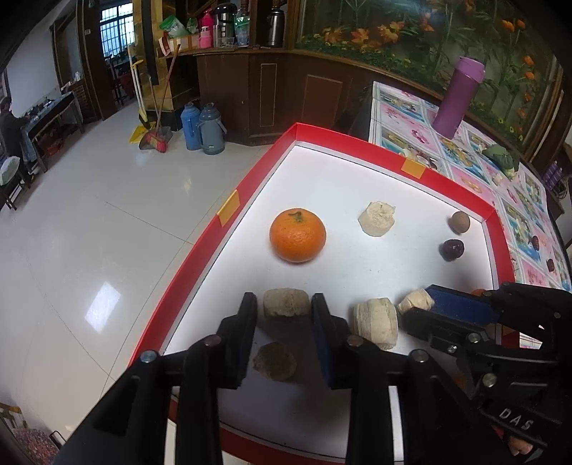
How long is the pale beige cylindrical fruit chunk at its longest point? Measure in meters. I'd guess 0.025 m.
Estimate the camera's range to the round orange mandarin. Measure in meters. It's about 0.127 m away.
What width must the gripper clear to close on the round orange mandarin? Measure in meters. I'd say 0.035 m.
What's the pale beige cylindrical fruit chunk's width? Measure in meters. Something like 0.015 m.
